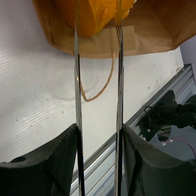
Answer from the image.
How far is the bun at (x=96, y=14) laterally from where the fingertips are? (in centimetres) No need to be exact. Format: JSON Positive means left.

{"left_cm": 1}

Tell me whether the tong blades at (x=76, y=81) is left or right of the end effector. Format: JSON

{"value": "left"}

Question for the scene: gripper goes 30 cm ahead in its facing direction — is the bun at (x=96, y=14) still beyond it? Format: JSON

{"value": false}

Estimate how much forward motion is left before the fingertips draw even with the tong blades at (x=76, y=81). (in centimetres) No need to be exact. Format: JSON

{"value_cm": 15}

